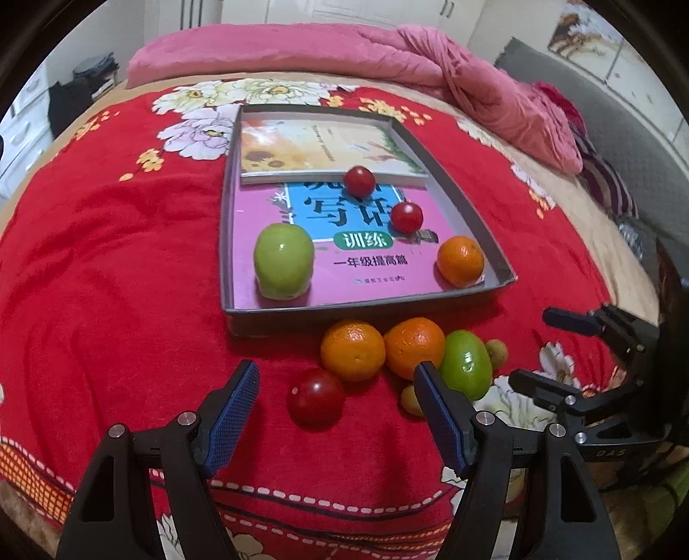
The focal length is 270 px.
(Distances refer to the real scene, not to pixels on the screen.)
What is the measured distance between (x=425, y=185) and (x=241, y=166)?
203 millimetres

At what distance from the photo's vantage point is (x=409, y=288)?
0.198 metres

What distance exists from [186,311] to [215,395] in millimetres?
89

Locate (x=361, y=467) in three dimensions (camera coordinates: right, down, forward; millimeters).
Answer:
(13, 103, 135)

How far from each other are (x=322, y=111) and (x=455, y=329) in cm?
32.1

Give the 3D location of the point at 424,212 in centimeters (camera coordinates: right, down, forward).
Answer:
(8.8, -8.5, 25.5)

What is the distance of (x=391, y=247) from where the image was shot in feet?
0.706

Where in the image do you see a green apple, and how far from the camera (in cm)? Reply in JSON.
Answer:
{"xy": [283, 262], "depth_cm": 14.6}

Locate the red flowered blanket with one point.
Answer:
[108, 267]

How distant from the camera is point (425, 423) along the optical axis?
0.511 feet

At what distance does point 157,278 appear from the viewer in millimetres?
160

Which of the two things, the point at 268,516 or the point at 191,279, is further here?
the point at 191,279

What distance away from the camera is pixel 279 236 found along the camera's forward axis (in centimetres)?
15.1

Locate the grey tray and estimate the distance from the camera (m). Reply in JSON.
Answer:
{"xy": [366, 315], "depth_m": 0.159}

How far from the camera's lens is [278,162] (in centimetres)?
23.2

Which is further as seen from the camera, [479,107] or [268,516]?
[479,107]

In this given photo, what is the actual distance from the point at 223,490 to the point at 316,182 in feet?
0.844

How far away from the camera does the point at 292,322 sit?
0.490ft

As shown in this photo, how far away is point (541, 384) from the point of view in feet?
0.402

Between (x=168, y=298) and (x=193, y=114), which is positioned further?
(x=193, y=114)

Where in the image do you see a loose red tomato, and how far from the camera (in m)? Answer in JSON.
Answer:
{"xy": [315, 399], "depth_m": 0.133}
